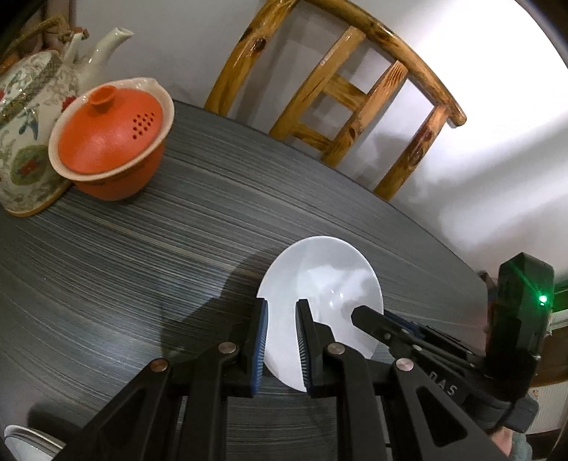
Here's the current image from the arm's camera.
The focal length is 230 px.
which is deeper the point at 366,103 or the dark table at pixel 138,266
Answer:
The point at 366,103
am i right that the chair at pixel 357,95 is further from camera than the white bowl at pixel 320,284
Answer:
Yes
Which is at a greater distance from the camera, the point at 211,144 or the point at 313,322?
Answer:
The point at 211,144
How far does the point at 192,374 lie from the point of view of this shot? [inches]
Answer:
Around 2.5 in
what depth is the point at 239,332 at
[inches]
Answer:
Around 3.6 in
